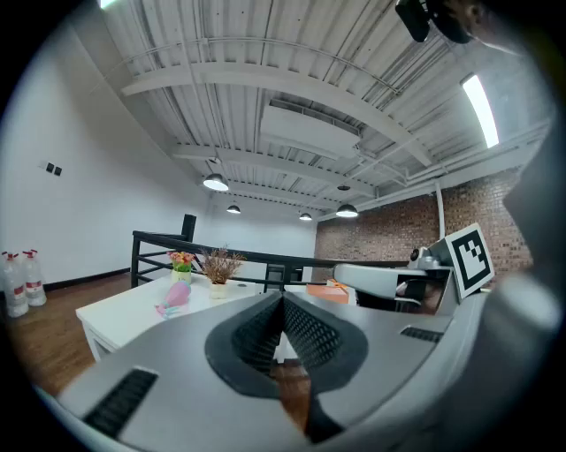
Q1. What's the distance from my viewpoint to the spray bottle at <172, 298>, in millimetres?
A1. Its depth is about 613mm.

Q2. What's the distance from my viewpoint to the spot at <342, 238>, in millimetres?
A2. Its depth is about 6890mm.

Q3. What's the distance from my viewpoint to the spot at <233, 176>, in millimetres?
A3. Its depth is about 5787mm.

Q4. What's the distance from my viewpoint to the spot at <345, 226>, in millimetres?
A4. Its depth is about 6875mm.

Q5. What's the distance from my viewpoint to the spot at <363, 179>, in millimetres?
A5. Its depth is about 4695mm.

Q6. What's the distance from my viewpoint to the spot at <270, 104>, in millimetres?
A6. Its depth is about 1948mm.

